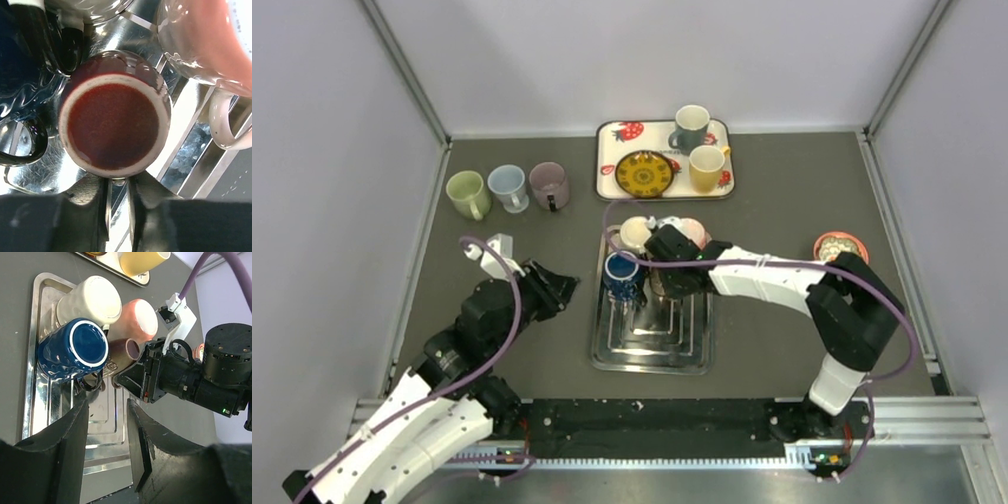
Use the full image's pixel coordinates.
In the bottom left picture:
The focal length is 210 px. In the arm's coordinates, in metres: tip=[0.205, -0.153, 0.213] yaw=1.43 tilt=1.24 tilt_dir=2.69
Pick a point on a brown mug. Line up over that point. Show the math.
Brown mug: at (121, 351)
Going straight down, the gripper lands at: (15, 417)
Error right in the image: about 0.135 m
Error up in the image: about 0.111 m
Image right, in the arm's axes = (cos(yaw), sin(yaw)) = (cos(1.43), sin(1.43)) = (0.140, 0.990)
Image up, in the arm's axes = (-sin(yaw), cos(yaw)) = (-0.990, 0.140)
Move = error right * image right + error up * image up = 0.135 * (0.140, 0.990) + 0.111 * (-0.990, 0.140) = (-0.091, 0.149) m
New position = tip + move = (0.205, -0.153) + (-0.091, 0.149) = (0.114, -0.004) m
Distance to move = sqrt((-0.091)^2 + 0.149^2) = 0.175 m
Lined up before the move (within 0.02 m)? 0.175 >= 0.02, so no
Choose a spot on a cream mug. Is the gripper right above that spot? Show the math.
Cream mug: at (90, 301)
Going straight down, the gripper lands at: (15, 417)
Error right in the image: about 0.061 m
Error up in the image: about 0.172 m
Image right, in the arm's axes = (cos(yaw), sin(yaw)) = (cos(1.43), sin(1.43)) = (0.140, 0.990)
Image up, in the arm's axes = (-sin(yaw), cos(yaw)) = (-0.990, 0.140)
Move = error right * image right + error up * image up = 0.061 * (0.140, 0.990) + 0.172 * (-0.990, 0.140) = (-0.162, 0.084) m
New position = tip + move = (0.205, -0.153) + (-0.162, 0.084) = (0.043, -0.069) m
Distance to move = sqrt((-0.162)^2 + 0.084^2) = 0.182 m
Lined up (within 0.02 m)? 0.182 >= 0.02, so no
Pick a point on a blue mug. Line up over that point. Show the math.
Blue mug: at (74, 348)
Going straight down, the gripper lands at: (15, 417)
Error right in the image: about 0.039 m
Error up in the image: about 0.089 m
Image right, in the arm's axes = (cos(yaw), sin(yaw)) = (cos(1.43), sin(1.43)) = (0.140, 0.990)
Image up, in the arm's axes = (-sin(yaw), cos(yaw)) = (-0.990, 0.140)
Move = error right * image right + error up * image up = 0.039 * (0.140, 0.990) + 0.089 * (-0.990, 0.140) = (-0.083, 0.051) m
New position = tip + move = (0.205, -0.153) + (-0.083, 0.051) = (0.122, -0.102) m
Distance to move = sqrt((-0.083)^2 + 0.051^2) = 0.097 m
Lined up before the move (within 0.02 m)? 0.097 >= 0.02, so no
